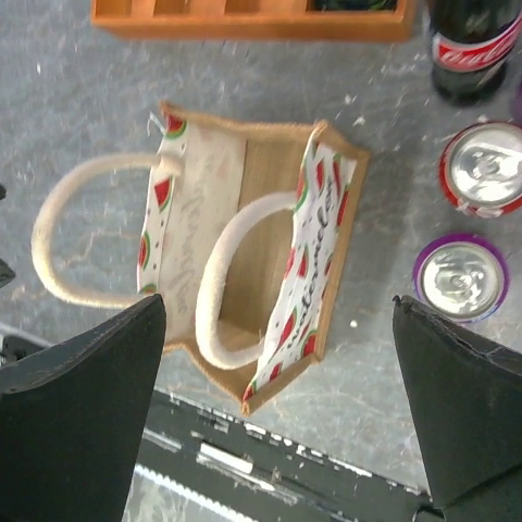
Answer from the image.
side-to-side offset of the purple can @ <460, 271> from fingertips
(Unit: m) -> My estimate is 0.123 m to the right.
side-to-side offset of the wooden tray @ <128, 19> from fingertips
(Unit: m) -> My estimate is 0.161 m to the left.
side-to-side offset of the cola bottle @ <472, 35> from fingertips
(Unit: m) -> My estimate is 0.111 m to the right.
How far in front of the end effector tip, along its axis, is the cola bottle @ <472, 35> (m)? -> Something like 0.170 m.
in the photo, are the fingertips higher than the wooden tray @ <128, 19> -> No.
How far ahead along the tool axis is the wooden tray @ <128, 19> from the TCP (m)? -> About 0.405 m along the axis.
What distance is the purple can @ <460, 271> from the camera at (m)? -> 0.287 m or so.
